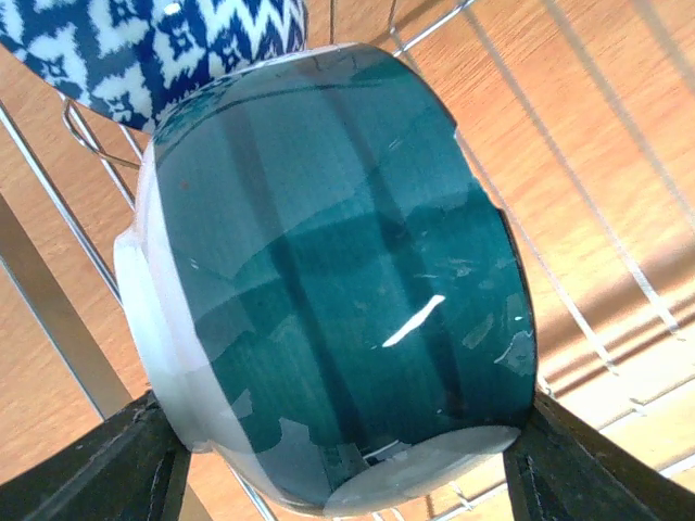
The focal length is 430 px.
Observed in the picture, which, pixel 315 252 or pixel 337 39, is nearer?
pixel 315 252

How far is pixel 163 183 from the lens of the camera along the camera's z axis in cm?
7.1

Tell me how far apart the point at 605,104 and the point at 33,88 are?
305 mm

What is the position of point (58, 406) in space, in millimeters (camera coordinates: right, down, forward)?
(-171, 89, 251)

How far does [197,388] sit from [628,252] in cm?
21.2

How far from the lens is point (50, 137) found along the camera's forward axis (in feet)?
0.788

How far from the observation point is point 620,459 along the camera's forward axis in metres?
0.058

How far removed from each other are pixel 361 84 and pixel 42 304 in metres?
0.116

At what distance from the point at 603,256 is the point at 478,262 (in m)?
0.176

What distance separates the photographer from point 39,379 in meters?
0.251

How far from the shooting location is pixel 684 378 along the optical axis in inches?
8.04

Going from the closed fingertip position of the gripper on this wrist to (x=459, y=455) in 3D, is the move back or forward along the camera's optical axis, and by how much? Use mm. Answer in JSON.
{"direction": "back", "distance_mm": 22}

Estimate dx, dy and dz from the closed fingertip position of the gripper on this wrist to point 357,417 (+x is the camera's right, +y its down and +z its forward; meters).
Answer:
(0.001, -0.009, -0.029)

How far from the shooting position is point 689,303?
0.663 ft

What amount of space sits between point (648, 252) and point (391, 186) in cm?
19.7

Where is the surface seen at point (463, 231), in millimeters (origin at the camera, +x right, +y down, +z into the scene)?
(18, -4, 65)

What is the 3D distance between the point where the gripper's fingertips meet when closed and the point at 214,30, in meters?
0.109

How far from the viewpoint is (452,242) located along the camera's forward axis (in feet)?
0.213

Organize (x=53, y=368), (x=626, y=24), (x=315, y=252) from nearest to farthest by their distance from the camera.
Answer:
1. (x=315, y=252)
2. (x=626, y=24)
3. (x=53, y=368)

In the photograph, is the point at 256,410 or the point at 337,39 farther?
the point at 337,39

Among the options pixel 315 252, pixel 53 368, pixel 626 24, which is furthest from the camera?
pixel 53 368

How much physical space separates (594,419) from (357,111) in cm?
21.5

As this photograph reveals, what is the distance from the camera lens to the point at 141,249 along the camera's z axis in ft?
0.244

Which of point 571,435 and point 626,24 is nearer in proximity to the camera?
point 571,435

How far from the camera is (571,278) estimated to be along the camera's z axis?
0.684 feet

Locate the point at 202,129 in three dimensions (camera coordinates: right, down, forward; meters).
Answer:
(-0.024, -0.022, 0.073)

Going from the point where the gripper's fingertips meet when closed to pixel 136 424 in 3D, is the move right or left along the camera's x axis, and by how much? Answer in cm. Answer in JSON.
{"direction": "left", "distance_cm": 3.6}
